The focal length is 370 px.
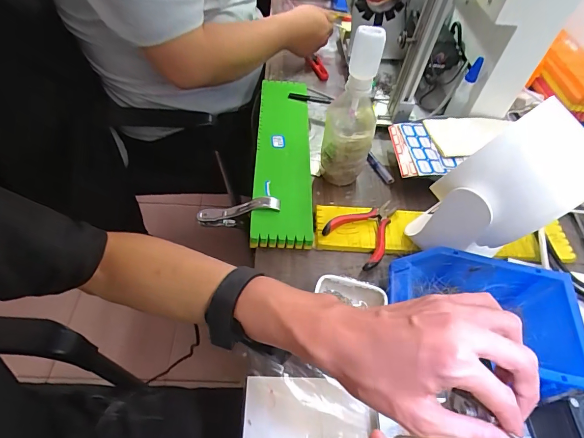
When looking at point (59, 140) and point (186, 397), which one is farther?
point (59, 140)

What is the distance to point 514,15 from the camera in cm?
46.5

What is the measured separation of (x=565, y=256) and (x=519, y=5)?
327 mm

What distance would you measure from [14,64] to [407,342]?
0.829 m

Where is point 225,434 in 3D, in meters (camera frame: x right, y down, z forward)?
(-0.078, 0.255, 0.435)

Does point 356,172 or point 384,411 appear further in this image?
point 356,172

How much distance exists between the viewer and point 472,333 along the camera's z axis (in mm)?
225

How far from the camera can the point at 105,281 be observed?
33.6 centimetres

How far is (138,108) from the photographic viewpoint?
2.404ft

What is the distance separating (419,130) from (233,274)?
416 millimetres

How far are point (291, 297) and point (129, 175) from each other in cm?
66.5

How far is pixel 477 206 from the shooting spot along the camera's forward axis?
359mm

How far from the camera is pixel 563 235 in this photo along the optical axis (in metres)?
0.508

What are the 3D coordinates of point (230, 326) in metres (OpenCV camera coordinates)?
(-0.049, 0.086, 0.294)

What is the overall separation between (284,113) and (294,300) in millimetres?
416

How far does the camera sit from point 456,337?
0.726ft

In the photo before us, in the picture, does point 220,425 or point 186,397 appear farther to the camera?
point 186,397

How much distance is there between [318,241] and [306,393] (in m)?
0.180

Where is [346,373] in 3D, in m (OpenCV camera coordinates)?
(0.036, 0.103, 0.247)

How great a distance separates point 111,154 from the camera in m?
0.786

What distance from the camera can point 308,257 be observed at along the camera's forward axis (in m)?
0.472

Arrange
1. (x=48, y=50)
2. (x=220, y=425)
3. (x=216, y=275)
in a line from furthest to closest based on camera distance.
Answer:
(x=48, y=50) > (x=220, y=425) > (x=216, y=275)

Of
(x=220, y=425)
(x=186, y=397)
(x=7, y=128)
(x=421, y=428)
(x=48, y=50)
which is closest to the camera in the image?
(x=421, y=428)
